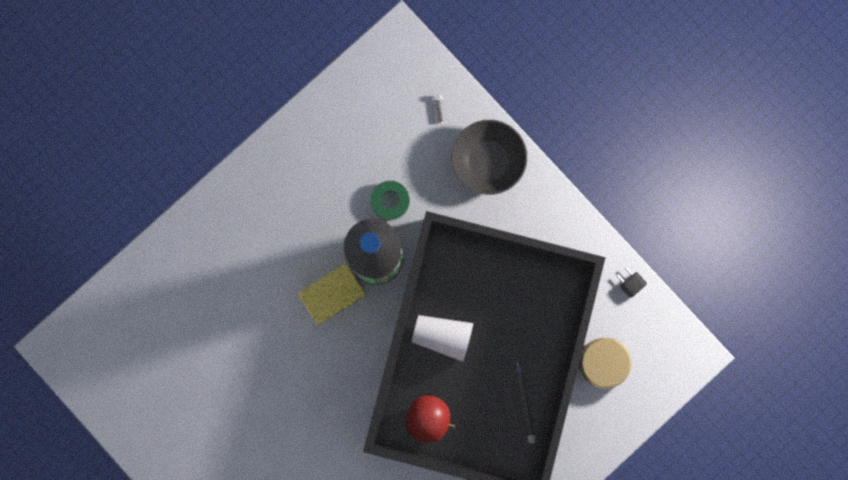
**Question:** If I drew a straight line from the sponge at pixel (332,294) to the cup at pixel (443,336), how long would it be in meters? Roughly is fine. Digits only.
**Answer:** 0.2

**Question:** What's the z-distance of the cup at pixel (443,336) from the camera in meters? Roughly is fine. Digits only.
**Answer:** 2.4

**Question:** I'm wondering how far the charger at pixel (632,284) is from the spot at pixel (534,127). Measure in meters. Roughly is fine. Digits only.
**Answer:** 1.0

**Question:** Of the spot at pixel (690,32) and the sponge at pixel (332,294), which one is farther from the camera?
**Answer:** spot at pixel (690,32)

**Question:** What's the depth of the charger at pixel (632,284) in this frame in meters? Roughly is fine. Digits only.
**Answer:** 2.4

